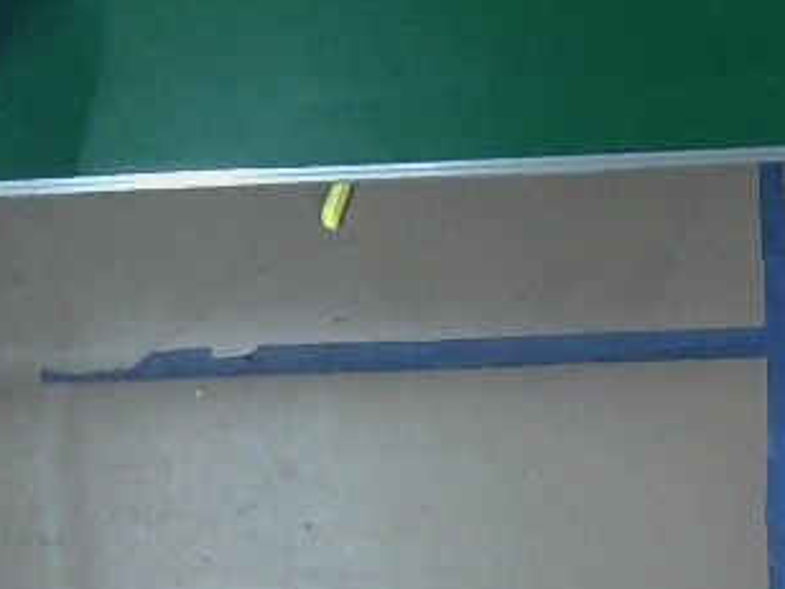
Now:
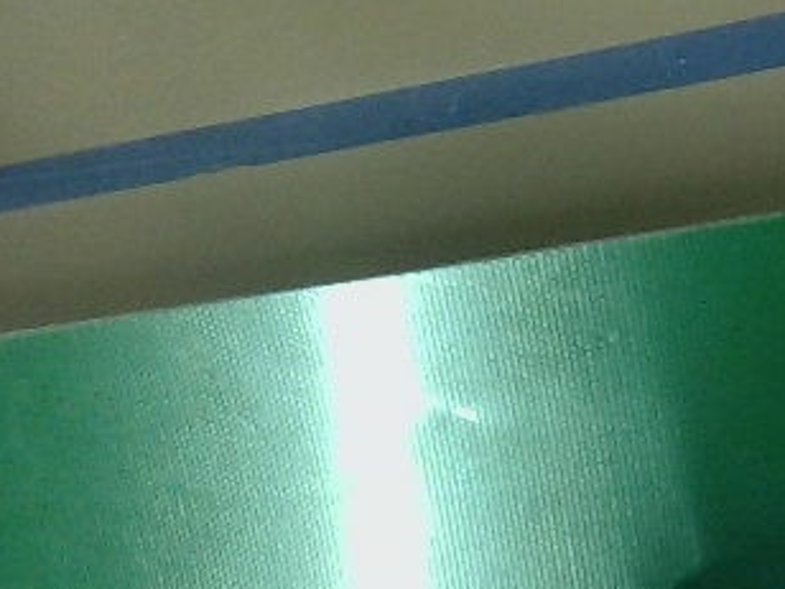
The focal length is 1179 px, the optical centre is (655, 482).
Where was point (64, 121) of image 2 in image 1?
out of view
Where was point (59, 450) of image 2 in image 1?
out of view
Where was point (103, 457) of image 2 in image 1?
out of view
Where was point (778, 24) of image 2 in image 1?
out of view
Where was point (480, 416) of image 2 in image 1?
out of view
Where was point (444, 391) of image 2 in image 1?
out of view
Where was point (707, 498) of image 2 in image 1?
out of view
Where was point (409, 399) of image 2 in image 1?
out of view
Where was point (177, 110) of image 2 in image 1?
out of view
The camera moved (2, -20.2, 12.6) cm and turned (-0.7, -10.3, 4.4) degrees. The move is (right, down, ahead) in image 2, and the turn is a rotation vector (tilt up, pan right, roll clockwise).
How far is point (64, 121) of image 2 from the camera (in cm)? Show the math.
In image 1: out of view, so can't triangulate
Depth by eye ~ 26.5 cm
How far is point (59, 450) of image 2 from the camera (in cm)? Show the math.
In image 1: out of view, so can't triangulate
Depth by eye ~ 19.9 cm
